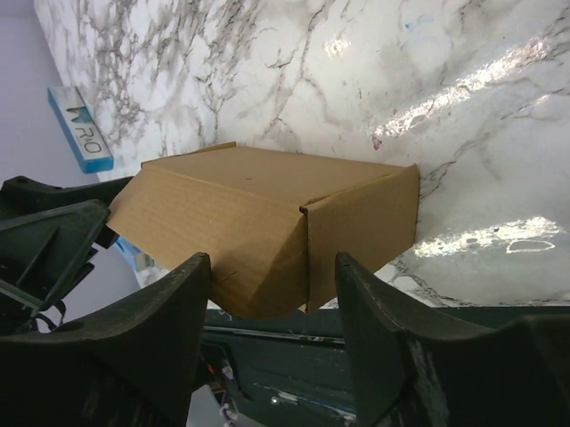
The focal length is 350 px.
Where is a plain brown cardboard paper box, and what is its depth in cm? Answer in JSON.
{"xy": [272, 215], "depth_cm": 14.8}
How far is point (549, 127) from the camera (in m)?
0.148
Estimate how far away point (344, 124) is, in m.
0.228
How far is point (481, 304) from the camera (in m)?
0.193
